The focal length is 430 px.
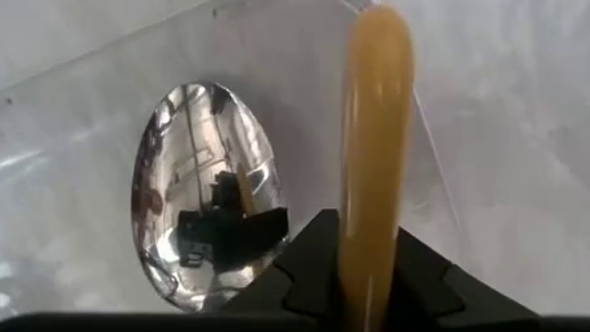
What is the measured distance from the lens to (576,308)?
0.446ft

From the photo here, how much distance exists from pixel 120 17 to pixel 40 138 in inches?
1.78

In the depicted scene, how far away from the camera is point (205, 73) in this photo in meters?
0.123

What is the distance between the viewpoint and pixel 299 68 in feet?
0.397

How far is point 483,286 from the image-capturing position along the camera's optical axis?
0.066 metres

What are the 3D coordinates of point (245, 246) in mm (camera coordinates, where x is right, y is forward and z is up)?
(-13, 115, -21)

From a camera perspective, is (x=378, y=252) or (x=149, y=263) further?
(x=149, y=263)

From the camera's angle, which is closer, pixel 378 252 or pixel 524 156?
pixel 378 252

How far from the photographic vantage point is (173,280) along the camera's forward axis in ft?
0.384

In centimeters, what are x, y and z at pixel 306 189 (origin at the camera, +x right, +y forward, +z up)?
(0.4, 13.1, -0.7)

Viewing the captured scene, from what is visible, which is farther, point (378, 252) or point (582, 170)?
point (582, 170)

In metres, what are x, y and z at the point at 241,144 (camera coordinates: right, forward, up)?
(-0.014, 0.116, 0.006)

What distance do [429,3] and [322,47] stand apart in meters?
0.032

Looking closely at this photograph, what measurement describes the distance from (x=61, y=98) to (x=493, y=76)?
4.95 inches

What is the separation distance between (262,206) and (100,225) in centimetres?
5.8

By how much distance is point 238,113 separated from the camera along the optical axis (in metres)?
0.116

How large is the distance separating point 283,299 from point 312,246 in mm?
20

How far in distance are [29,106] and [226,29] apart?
64 mm

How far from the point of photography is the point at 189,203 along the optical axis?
117mm

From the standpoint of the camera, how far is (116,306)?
0.146m

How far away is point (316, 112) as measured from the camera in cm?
12.4
